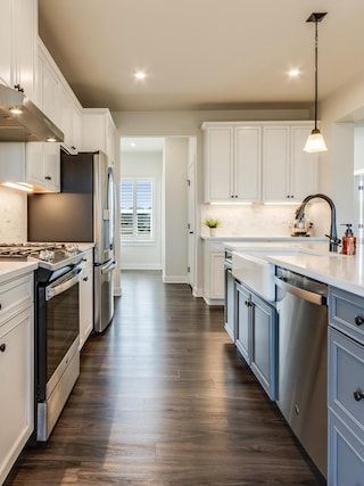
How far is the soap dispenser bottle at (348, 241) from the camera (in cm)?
213.5
